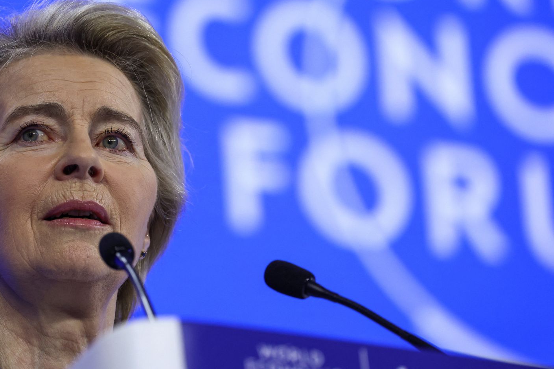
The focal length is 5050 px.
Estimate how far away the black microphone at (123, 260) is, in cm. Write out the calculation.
Opposite edges: (99, 242), (155, 315)
Actual size parallel to the image plane ≈ 6.2 cm
Apparent size = √((155 − 99)² + (315 − 242)²) = 92 px
Depth = focal length × actual size ÷ apparent size = 5050 × 6.2 ÷ 92 = 340.3 cm
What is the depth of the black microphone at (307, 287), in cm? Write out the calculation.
Opposite edges: (264, 279), (442, 352)
Actual size parallel to the image plane ≈ 13.0 cm
Apparent size = √((442 − 264)² + (352 − 279)²) = 192 px
Depth = focal length × actual size ÷ apparent size = 5050 × 13.0 ÷ 192 = 341.9 cm
